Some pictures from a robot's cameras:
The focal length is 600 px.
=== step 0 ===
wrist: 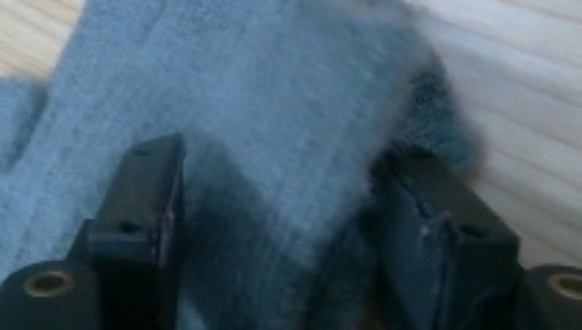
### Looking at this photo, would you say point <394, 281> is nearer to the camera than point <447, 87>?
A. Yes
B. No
A

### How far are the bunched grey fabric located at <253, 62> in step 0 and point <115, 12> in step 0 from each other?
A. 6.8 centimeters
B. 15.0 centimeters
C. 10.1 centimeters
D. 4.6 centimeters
D

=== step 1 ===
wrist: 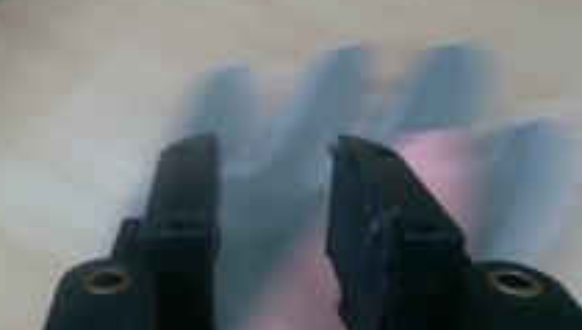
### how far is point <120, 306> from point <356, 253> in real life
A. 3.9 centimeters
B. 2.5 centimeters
A

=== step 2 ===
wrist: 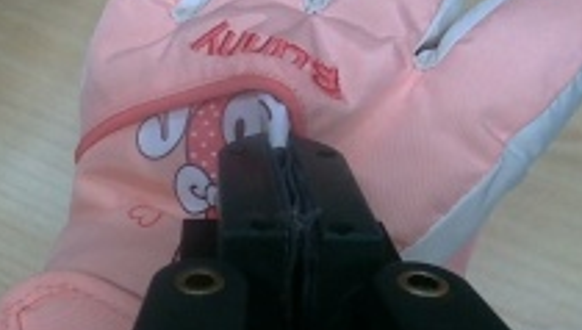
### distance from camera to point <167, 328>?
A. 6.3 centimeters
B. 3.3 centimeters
A

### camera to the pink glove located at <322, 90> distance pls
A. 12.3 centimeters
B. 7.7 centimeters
A

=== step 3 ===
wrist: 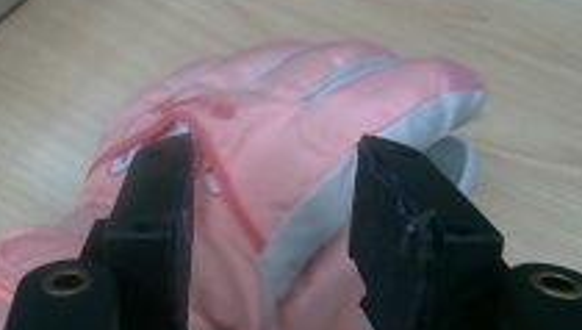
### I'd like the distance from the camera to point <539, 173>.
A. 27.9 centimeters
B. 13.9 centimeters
A

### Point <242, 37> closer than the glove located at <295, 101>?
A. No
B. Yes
A

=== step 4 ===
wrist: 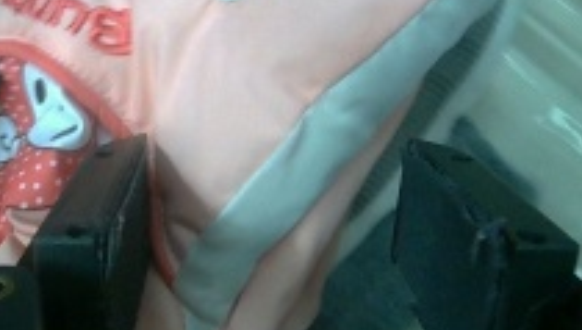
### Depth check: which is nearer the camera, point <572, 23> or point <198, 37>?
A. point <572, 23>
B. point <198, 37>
B

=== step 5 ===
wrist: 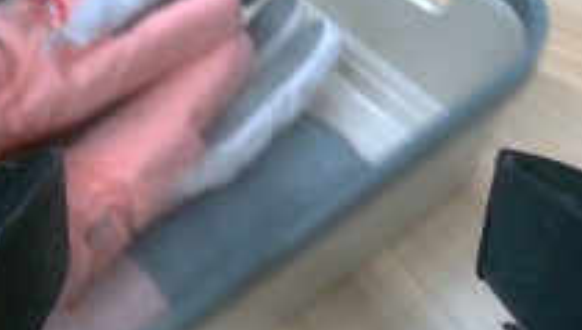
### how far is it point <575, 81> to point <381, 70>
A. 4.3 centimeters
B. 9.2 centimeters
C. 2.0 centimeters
B

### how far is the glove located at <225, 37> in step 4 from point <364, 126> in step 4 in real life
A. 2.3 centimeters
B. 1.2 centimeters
A

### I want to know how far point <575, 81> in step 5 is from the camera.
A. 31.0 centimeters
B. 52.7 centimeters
A

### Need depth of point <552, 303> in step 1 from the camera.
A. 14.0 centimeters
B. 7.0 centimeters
B

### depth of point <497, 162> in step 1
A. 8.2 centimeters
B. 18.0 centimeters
B

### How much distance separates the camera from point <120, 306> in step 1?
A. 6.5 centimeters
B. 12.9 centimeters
A

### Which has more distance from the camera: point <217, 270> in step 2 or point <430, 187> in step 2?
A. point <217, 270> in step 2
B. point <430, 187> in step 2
B

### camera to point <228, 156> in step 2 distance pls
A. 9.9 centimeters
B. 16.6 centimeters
A

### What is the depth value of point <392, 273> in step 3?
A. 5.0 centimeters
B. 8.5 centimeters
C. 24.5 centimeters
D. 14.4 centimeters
B

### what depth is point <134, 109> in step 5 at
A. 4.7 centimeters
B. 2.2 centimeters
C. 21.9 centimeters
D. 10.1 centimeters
C

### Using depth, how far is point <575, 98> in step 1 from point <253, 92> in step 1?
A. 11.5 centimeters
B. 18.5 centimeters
A

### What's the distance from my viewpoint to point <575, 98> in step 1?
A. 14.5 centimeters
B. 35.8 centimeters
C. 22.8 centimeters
C

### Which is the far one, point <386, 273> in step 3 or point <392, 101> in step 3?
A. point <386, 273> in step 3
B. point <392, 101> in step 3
B

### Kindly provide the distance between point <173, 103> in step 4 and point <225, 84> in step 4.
0.9 centimeters

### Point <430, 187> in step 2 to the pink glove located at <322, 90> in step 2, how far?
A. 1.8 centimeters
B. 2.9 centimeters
B

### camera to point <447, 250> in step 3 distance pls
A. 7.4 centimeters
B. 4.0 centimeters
A

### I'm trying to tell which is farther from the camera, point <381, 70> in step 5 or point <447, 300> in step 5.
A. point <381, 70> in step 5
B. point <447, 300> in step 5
A

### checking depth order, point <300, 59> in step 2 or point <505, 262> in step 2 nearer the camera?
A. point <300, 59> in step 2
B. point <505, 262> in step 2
A

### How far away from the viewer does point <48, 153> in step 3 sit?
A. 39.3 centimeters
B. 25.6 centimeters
B

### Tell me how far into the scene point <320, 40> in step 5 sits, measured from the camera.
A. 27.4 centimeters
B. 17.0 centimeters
A

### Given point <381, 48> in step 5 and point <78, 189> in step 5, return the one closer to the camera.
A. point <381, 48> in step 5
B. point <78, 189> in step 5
B

